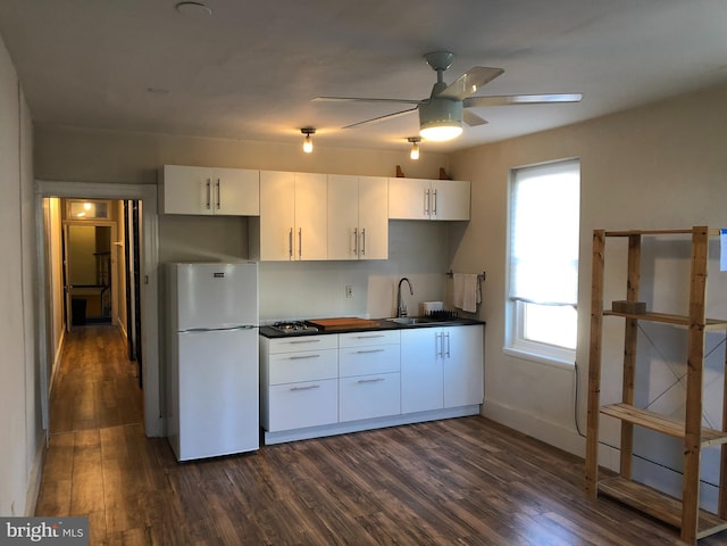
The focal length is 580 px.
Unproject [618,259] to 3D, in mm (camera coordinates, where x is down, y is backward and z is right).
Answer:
(-90, -3957, 1755)

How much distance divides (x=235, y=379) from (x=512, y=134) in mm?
2932

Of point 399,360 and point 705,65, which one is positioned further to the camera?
point 399,360

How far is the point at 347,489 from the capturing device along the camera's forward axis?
377 centimetres

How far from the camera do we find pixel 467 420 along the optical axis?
5258 millimetres

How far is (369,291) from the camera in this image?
5.49 m

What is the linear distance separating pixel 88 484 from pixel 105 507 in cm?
42

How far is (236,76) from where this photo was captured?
10.0 ft

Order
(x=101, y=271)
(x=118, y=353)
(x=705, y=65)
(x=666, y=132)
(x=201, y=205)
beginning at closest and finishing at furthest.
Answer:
(x=705, y=65)
(x=666, y=132)
(x=201, y=205)
(x=118, y=353)
(x=101, y=271)

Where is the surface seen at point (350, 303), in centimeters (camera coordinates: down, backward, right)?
(28, -541, -12)

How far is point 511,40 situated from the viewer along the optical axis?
2510mm

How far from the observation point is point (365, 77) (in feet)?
10.0

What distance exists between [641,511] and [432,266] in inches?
116

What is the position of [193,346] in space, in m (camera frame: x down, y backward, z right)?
(0.53, -4.20, -1.24)

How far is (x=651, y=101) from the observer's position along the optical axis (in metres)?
3.64

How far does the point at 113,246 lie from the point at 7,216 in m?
9.14

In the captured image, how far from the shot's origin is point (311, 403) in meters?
4.66

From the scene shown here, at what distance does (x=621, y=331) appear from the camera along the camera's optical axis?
3.95 meters

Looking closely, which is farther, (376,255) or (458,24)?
(376,255)

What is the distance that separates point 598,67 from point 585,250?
1.66 m

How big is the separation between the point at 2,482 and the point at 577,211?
3.95 m

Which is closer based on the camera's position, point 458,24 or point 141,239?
point 458,24

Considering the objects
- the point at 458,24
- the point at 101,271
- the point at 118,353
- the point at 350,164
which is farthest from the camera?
the point at 101,271
